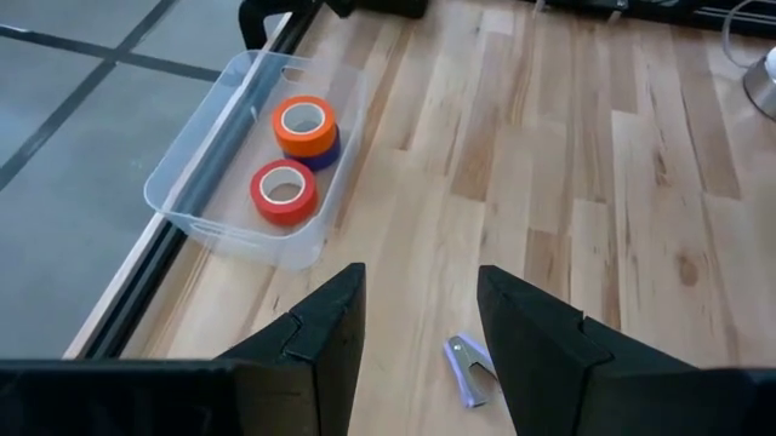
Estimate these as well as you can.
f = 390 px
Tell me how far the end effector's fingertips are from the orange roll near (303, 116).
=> Approximately 337 mm.
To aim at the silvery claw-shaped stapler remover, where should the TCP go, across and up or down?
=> You'd go 52 mm right and 157 mm down.
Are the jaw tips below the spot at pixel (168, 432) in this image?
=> No.
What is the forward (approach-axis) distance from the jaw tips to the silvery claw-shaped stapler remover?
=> 167 mm in the pointing direction.
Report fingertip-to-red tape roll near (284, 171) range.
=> Roughly 311 mm.
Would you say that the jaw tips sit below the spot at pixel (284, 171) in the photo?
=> Yes.
